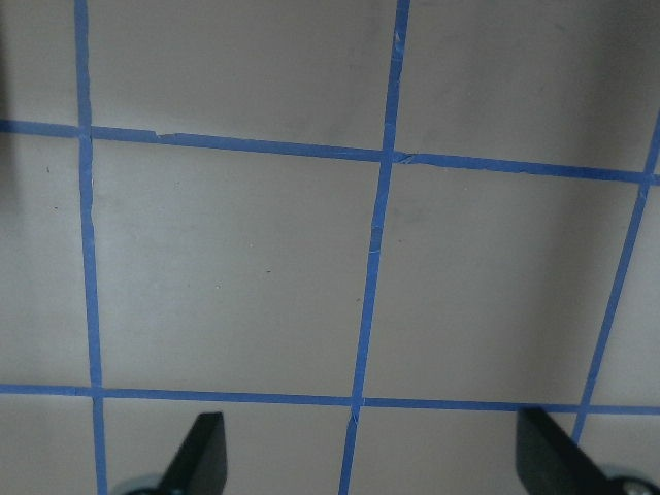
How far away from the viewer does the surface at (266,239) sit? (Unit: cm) It's roughly 42.9 cm from the lens.
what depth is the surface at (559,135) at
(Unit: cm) Looks like 42.2 cm.
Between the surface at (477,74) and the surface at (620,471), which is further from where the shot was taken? My answer is the surface at (620,471).
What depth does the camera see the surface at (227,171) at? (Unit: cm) Maybe 41.0 cm.
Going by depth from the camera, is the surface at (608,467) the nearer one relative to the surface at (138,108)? no
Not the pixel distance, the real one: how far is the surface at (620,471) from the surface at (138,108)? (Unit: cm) Around 62.0 cm.
